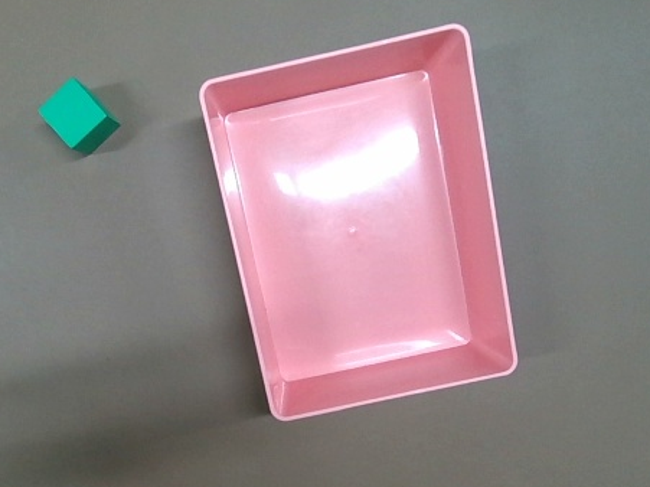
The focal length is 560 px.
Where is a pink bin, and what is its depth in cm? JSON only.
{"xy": [482, 195], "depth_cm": 51.3}
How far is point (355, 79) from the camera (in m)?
0.562
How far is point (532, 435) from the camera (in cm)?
64.4
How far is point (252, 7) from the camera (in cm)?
56.4
